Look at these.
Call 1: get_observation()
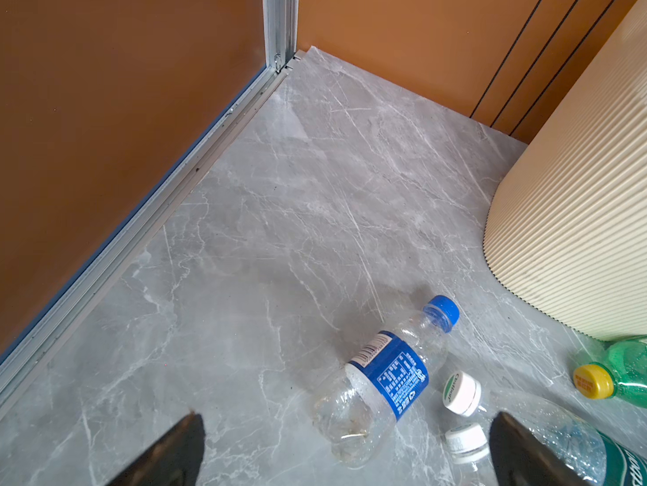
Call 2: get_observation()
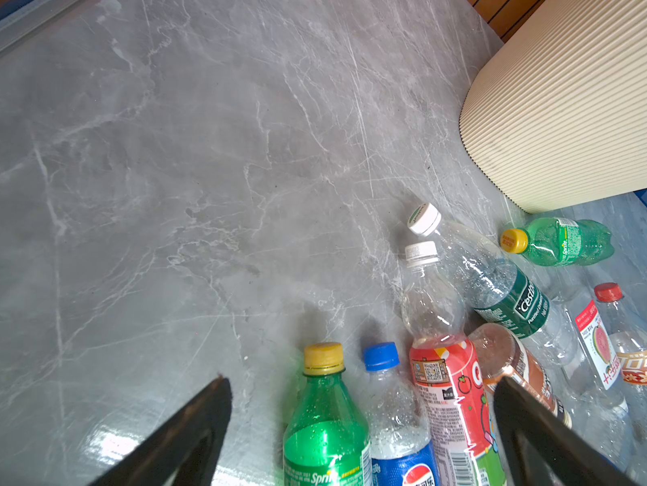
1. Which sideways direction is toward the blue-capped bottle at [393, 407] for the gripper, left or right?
Right.
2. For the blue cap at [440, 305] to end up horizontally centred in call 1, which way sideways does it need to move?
Left.
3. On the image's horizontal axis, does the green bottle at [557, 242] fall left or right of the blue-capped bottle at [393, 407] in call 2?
Right.
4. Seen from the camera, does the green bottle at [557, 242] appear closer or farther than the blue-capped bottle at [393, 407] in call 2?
Farther.
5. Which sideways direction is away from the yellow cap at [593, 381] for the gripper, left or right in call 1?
Left.
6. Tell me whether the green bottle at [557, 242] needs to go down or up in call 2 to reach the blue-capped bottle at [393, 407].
Down.
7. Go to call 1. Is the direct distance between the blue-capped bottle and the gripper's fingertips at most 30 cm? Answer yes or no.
Yes.
